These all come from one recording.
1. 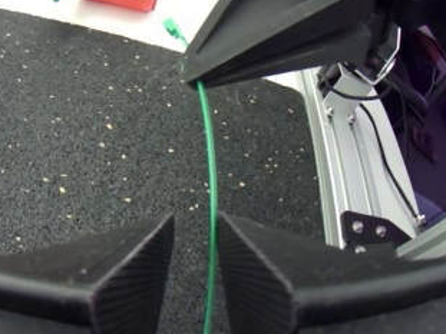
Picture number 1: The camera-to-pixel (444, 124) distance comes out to 2.57 m.
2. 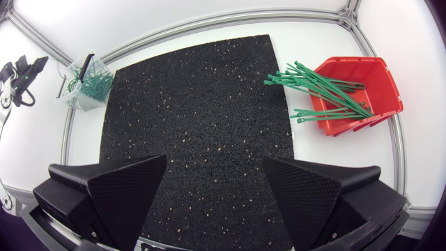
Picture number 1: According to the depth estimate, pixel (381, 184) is 0.46 m from the camera.
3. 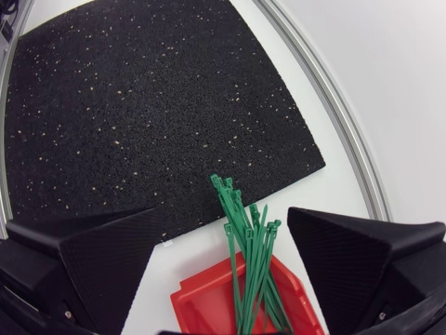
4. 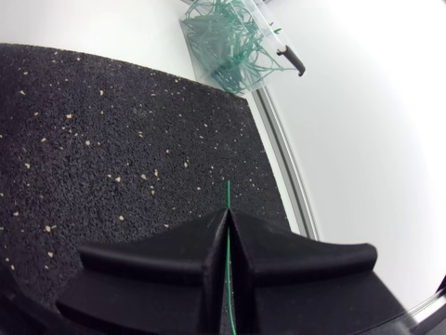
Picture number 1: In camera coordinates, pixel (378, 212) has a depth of 0.38 m.
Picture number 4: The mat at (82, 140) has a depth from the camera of 0.18 m.
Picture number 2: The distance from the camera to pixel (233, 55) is 0.43 m.
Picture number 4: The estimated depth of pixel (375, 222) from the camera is 0.44 m.
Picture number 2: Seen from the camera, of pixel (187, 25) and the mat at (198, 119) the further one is pixel (187, 25).
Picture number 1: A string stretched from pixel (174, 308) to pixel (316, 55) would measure 0.23 m.
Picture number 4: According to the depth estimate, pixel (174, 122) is 0.29 m from the camera.
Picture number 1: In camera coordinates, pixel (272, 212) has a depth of 0.35 m.
